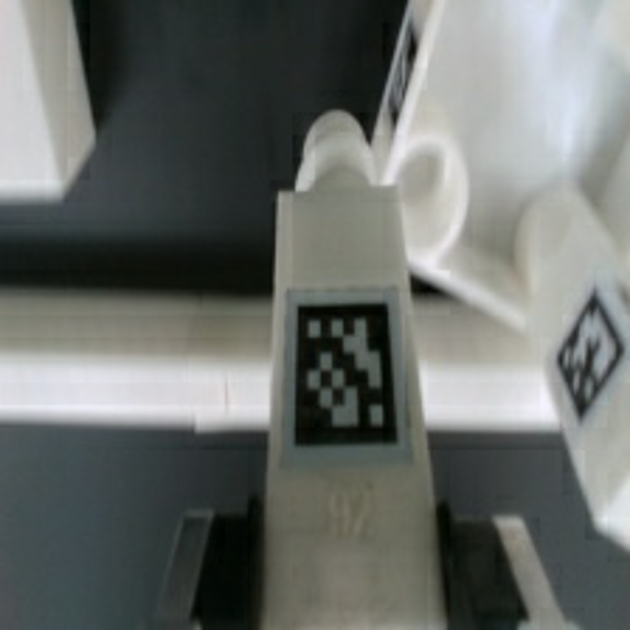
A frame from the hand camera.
Check whether the distance from the camera to the spot at pixel 122,462 is below 40 centimeters.
Options: Yes | No
Yes
Range to the spot at pixel 195,316?
Options: 20.7 centimeters | 9.8 centimeters | 91.5 centimeters | 43.5 centimeters
20.7 centimeters
Which of the two, the spot at pixel 18,378 or the spot at pixel 60,178, is further from the camera?
Options: the spot at pixel 18,378 | the spot at pixel 60,178
the spot at pixel 18,378
Camera distance of the spot at pixel 513,133?
Options: 9.8 centimeters | 18.6 centimeters
18.6 centimeters
How far does the spot at pixel 60,178 sit from the spot at pixel 544,400?
Options: 5.2 centimeters | 10.3 centimeters | 40.2 centimeters | 20.3 centimeters
20.3 centimeters
how far apart the spot at pixel 285,178 and the spot at pixel 18,378
Options: 12.6 centimeters | 19.7 centimeters | 30.8 centimeters
12.6 centimeters
